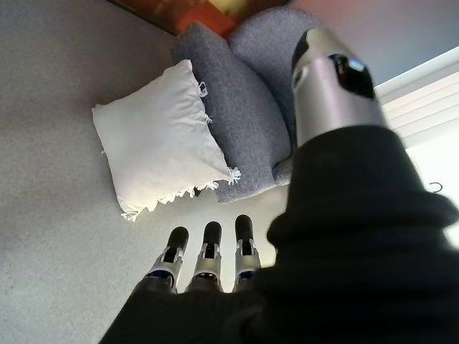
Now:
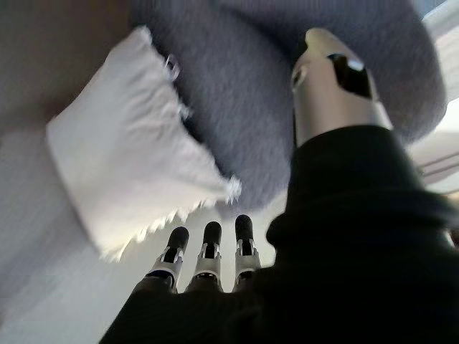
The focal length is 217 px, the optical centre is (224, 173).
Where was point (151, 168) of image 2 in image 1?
[183, 151]
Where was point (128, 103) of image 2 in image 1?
[174, 106]
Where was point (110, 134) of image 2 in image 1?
[158, 124]
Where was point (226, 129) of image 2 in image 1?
[234, 136]
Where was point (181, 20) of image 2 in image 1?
[215, 60]
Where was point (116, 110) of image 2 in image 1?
[165, 108]
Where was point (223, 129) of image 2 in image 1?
[232, 135]
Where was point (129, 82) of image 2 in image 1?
[177, 92]
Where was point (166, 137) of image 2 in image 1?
[197, 132]
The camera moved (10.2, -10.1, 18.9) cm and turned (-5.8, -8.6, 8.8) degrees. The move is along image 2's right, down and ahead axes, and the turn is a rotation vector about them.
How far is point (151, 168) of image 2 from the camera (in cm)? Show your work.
Same point in image 1: (183, 151)
Lens distortion: small
Without the rotation = (183, 151) rotated by (5.8, 8.6, -8.8) degrees = (211, 133)
Parallax in x = 211 - 151 = 60 px
Pixels from centre = 211 - 224 = -13 px
Depth = (focal length × move right - pixels from centre × move ahead) / parallax = (217 × 10.2 - (-13) × 18.9) / 60 = (2213.4 - (-245.7)) / 60 = 2459.1 / 60 = 41.0 cm
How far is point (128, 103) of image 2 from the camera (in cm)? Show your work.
Same point in image 1: (174, 106)
Lens distortion: small
Without the rotation = (174, 106) rotated by (5.8, 8.6, -8.8) degrees = (195, 89)
Parallax in x = 195 - 128 = 67 px
Pixels from centre = 195 - 224 = -29 px
Depth = (focal length × move right - pixels from centre × move ahead) / parallax = (217 × 10.2 - (-29) × 18.9) / 67 = (2213.4 - (-548.1)) / 67 = 2761.5 / 67 = 41.2 cm
